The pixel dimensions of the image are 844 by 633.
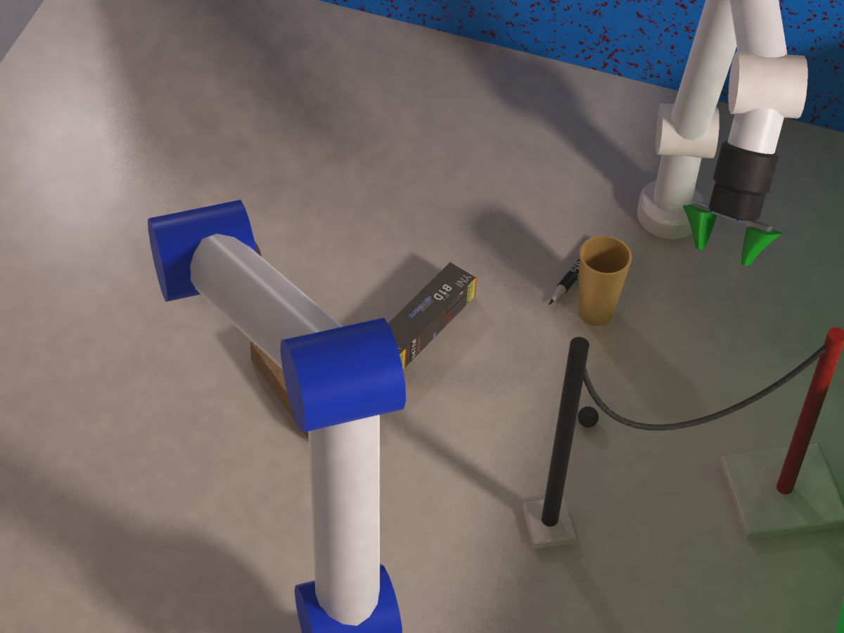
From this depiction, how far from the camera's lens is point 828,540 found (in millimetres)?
2215

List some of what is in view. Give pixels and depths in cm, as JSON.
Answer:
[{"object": "cup", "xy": [601, 278], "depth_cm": 232.4}, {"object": "box", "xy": [432, 311], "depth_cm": 236.5}]

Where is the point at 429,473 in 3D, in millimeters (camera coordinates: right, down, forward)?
(9, 192, 2253)

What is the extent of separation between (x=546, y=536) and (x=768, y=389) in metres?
0.322

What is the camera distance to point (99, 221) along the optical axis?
2493mm

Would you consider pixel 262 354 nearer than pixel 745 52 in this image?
No

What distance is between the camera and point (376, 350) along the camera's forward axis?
1660 millimetres

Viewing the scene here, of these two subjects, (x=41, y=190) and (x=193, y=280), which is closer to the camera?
(x=193, y=280)

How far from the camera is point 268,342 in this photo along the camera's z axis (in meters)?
1.730

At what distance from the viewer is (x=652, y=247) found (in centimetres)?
250.3

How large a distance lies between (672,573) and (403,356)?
1.426ft

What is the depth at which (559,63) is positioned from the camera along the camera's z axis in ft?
8.947

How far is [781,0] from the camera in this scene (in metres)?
2.520

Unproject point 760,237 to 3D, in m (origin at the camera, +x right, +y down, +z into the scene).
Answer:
(0.367, -0.086, 1.996)

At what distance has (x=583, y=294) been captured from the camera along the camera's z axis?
2373 mm

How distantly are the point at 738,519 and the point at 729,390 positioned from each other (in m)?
0.195

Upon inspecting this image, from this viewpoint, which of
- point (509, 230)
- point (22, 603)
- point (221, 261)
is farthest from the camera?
point (509, 230)

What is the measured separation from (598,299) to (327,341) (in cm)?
76.8
